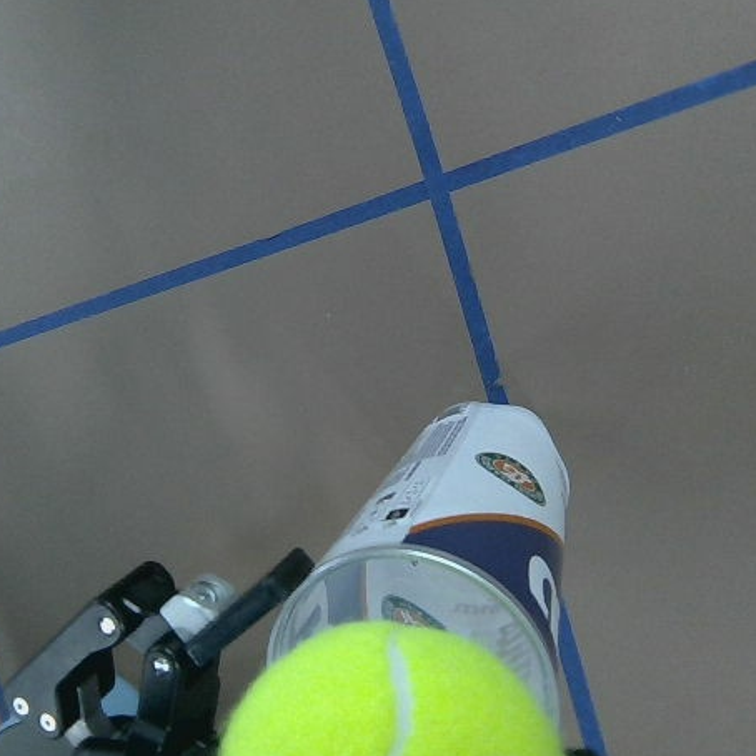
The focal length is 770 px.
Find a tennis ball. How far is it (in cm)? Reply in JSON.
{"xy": [373, 691], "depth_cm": 13.2}
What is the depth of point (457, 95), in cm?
37.5
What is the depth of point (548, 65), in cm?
35.8
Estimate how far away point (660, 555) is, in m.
0.375
